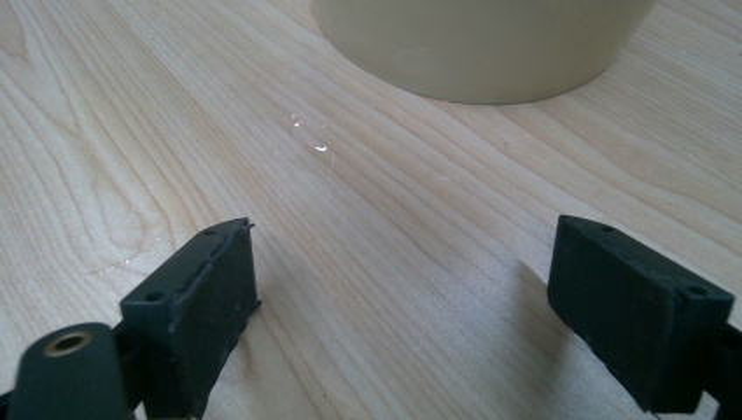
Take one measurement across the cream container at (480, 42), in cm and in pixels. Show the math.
Actual span ≈ 9.9 cm
Edges: (342, 52), (618, 52)
Span in the image = 618 - 342 = 276 px
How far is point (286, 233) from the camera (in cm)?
11.1
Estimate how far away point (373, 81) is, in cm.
14.1
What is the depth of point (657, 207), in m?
0.115
